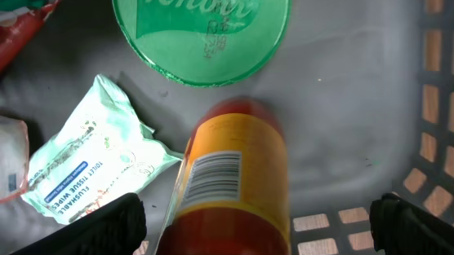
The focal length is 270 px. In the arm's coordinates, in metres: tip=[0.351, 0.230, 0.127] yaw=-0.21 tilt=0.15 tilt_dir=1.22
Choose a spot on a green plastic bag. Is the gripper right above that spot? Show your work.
Green plastic bag: pixel (102, 159)
Going straight down, the gripper lands at: (259, 207)
Gap right in the picture ≈ -0.107 m
Gap up in the picture ≈ -0.024 m (measured parallel to the ground, though from here the point appears above the landing spot)
Picture right, in the arm's axes = (cos(yaw), sin(yaw)) = (cos(-0.21), sin(-0.21)) = (0.978, -0.208)
Picture up, in the arm's axes = (-sin(yaw), cos(yaw)) = (0.208, 0.978)
Move = gap right × picture right + gap up × picture up = -0.107 × (0.978, -0.208) + (-0.024) × (0.208, 0.978) = (-0.110, -0.001) m
Target = tip + move = (0.351, 0.230) + (-0.110, -0.001) = (0.241, 0.229) m
Distance to move = √((-0.110)² + (-0.001)²) = 0.110 m
Lined up (within 0.02 m)? 0.110 ≥ 0.02, so no
